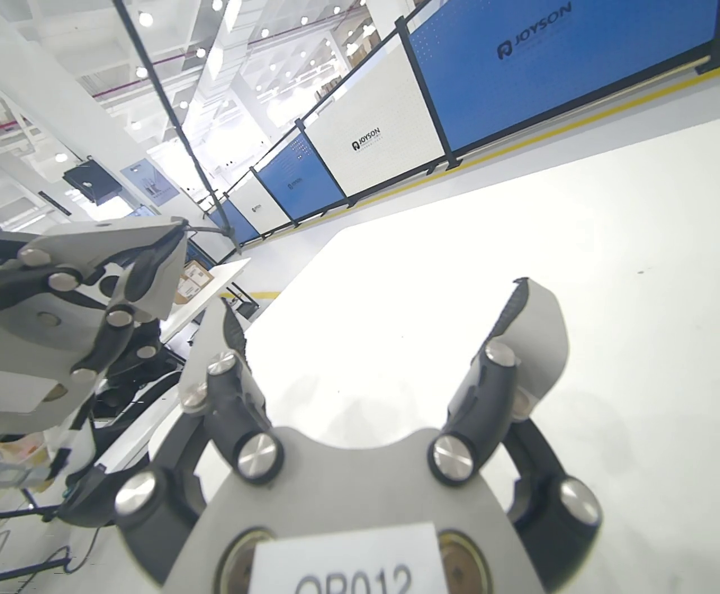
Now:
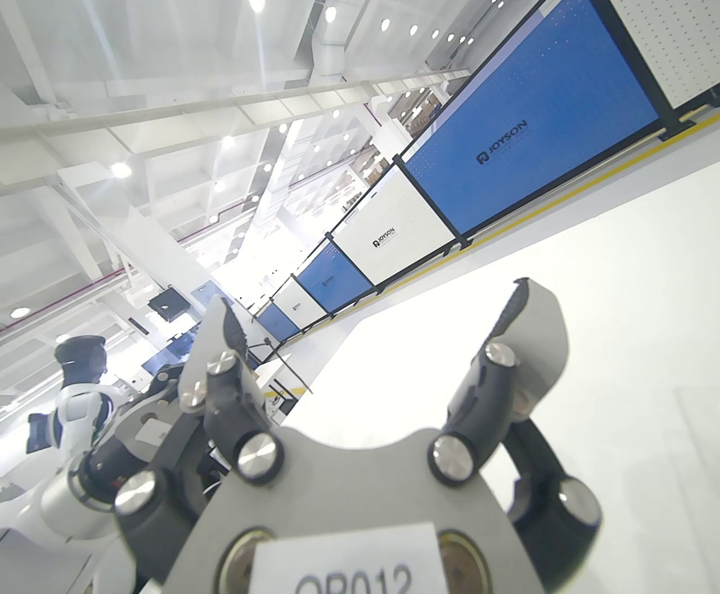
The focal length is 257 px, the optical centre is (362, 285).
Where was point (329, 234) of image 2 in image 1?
[301, 122]
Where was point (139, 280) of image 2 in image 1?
[44, 143]
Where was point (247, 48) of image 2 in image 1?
out of view
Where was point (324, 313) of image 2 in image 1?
[287, 219]
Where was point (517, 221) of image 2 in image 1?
[515, 145]
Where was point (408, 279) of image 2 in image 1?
[383, 194]
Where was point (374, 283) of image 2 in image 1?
[347, 194]
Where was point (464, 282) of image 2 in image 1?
[499, 195]
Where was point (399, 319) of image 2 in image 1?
[400, 233]
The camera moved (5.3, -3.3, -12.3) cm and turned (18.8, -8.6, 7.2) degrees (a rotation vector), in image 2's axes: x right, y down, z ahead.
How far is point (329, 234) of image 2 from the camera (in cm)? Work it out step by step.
Same point in image 1: (301, 122)
Lens distortion: small
Corrected for the turn = (301, 122) rotated by (-18.8, 8.6, -7.2) degrees = (334, 230)
Parallax in x = 334 - 329 = 5 px, too small to triangulate
Estimated depth ≈ 341.5 cm
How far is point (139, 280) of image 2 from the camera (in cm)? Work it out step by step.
Same point in image 1: (44, 143)
Lens distortion: too large to triangulate
Estimated depth ≈ 635.8 cm
